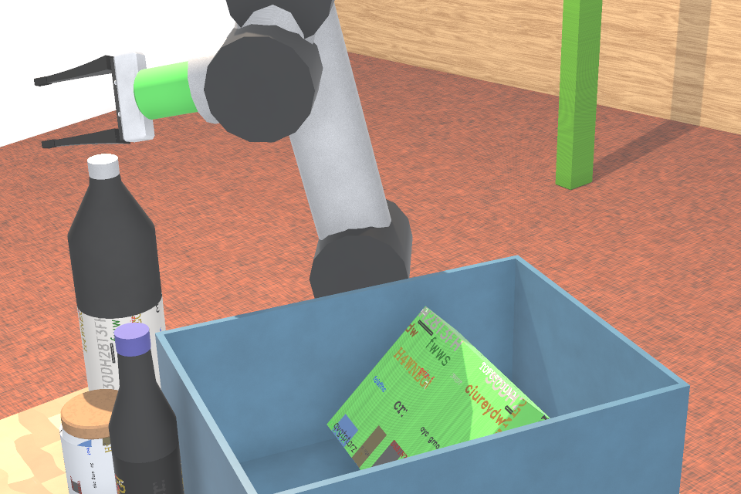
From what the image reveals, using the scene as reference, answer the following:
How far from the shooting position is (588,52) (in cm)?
350.2

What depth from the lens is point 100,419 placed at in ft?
3.808

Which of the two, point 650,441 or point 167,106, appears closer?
point 650,441

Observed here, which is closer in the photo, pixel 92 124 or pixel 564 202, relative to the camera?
pixel 564 202

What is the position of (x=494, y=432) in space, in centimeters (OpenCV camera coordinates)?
(11.0, 16.5, 107.9)

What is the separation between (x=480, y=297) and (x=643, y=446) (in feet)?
0.963

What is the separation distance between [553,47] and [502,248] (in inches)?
55.43

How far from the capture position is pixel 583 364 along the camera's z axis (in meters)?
1.209

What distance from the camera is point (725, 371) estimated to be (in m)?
2.671

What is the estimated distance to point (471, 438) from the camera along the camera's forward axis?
1095mm

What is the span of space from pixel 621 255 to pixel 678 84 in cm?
116.5

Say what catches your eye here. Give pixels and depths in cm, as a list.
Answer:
- box (428, 397): 116.4 cm

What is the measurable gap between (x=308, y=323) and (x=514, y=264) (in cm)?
23.8

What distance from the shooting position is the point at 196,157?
13.075 feet

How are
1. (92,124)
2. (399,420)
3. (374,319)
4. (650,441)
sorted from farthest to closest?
(92,124)
(374,319)
(399,420)
(650,441)

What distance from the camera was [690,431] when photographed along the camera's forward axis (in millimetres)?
2462

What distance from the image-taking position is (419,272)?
3.160 m

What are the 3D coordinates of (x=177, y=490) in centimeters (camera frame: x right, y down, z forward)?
(-17.5, 22.1, 109.9)
